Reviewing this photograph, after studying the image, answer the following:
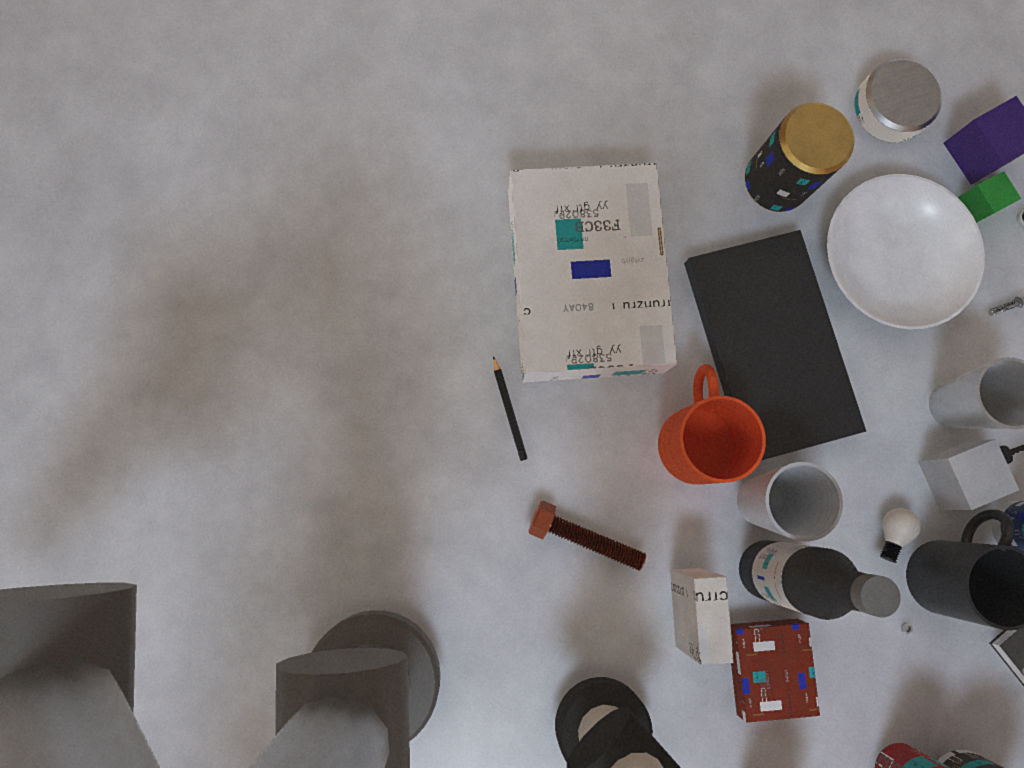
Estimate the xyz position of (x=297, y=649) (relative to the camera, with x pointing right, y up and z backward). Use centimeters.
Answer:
(-21.1, -26.2, -78.5)

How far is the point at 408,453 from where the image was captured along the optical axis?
2.684 ft

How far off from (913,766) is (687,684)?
0.212 m

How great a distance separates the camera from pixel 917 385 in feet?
2.799

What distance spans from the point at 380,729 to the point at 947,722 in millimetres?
598

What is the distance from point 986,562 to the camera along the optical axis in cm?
80.0

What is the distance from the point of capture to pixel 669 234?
0.865m

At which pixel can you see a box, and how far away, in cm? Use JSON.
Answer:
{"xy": [775, 341], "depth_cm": 83.0}

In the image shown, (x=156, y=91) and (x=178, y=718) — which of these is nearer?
(x=178, y=718)

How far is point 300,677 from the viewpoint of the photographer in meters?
0.556

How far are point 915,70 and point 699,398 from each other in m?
0.438

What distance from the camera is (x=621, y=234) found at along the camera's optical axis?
800 millimetres

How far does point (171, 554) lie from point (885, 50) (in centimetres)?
94.9

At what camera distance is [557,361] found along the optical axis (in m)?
0.778

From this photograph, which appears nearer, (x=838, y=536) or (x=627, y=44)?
(x=838, y=536)

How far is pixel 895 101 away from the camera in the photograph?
2.828 ft

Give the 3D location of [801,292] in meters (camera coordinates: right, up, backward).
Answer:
(0.305, 0.096, -0.839)

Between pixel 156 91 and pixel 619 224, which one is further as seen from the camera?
pixel 156 91

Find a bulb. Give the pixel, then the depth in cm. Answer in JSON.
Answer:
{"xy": [898, 532], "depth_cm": 79.9}
